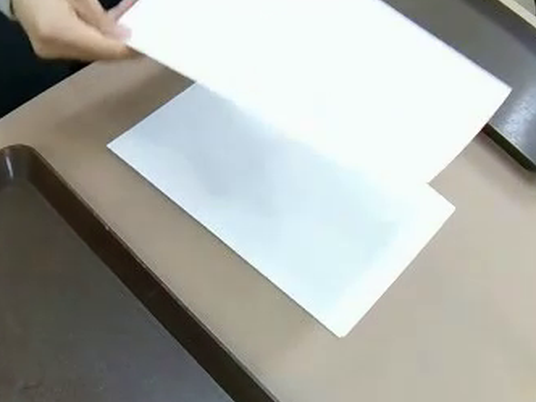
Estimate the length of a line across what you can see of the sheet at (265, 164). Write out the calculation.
True size: about 29.6 cm
Edges: (181, 95), (398, 274)
Size in pixels = sqrt((398 - 181)^2 + (274 - 95)^2) = 281 px
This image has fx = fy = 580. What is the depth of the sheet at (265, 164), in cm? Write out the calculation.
Distance = focal length * true size / size in pixels = 580 * 29.6 / 281 = 61.1 cm
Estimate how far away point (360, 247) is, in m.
0.555
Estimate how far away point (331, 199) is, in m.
0.577
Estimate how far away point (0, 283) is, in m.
0.491
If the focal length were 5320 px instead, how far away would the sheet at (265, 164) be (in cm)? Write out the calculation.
Distance = focal length * true size / size in pixels = 5320 * 29.6 / 281 = 560.4 cm
